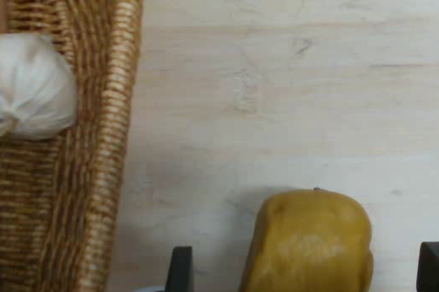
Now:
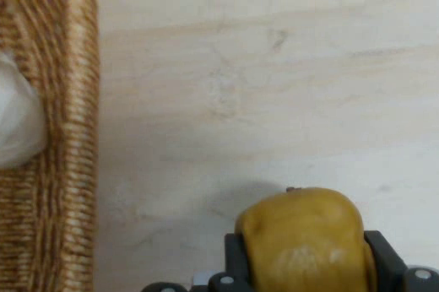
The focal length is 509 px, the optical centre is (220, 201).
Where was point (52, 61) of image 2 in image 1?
[88, 47]
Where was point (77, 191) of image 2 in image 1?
[108, 153]
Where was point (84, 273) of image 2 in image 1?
[107, 234]
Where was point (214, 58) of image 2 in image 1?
[241, 58]
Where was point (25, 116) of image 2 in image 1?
[60, 89]
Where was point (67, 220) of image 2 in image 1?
[96, 181]
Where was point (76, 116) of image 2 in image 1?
[115, 83]
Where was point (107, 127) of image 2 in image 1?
[132, 113]
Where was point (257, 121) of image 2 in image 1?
[277, 120]
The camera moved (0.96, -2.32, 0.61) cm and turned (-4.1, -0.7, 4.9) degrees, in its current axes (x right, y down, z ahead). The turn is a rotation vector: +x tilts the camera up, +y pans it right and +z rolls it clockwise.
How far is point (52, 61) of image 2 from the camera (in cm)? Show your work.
In image 1: (88, 47)
Lens distortion: small
With the camera's turn undone = (88, 47) rotated by (4.1, 0.7, -4.9) degrees = (77, 19)
Parallax in y = 19 - 61 = -42 px
Pixels from centre = 19 - 201 = -182 px
Depth = (focal length * move down - pixels from centre * move ahead) / parallax = (509 * (-2.32) - (-182) * 0.61) / (-42) = (-1180.88 - (-111.02)) / (-42) = -1069.86 / (-42) = 25.5 cm
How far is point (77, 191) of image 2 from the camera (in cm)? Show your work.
In image 1: (108, 153)
Lens distortion: small
With the camera's turn undone = (108, 153) rotated by (4.1, 0.7, -4.9) degrees = (108, 126)
Parallax in y = 126 - 191 = -65 px
Pixels from centre = 126 - 201 = -75 px
Depth = (focal length * move down - pixels from centre * move ahead) / parallax = (509 * (-2.32) - (-75) * 0.61) / (-65) = (-1180.88 - (-45.75)) / (-65) = -1135.13 / (-65) = 17.5 cm
